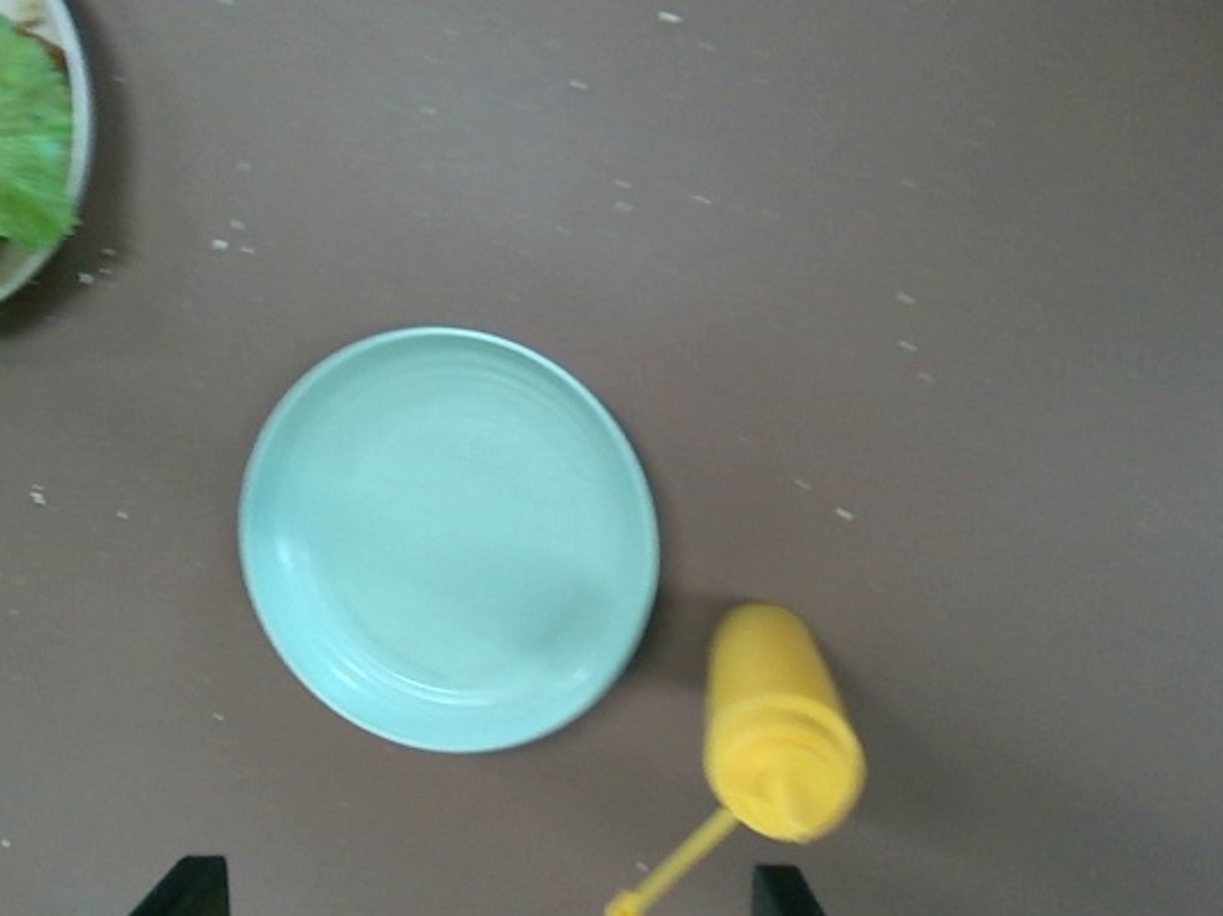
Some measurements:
in the frame, does the bottle sit left or right of the mint plate located at (448, 536)?
A. right
B. left
Answer: A.
Is the mint plate located at (448, 536) narrow enough for the fingers, given they open to 40 centimetres?
A. No
B. Yes
Answer: B.
quick depth q: does the bottle need to go farther from the cam or closer to the cam to get to the mint plate located at (448, 536)?
A. farther
B. closer
Answer: A.
To head to the bottle, should the mint plate located at (448, 536) move down or up in the image?
A. up
B. down
Answer: B.
